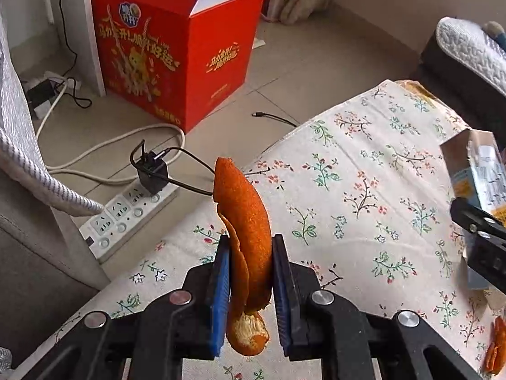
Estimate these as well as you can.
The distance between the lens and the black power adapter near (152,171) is 429 mm.
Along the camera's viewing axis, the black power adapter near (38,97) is 522 mm out.
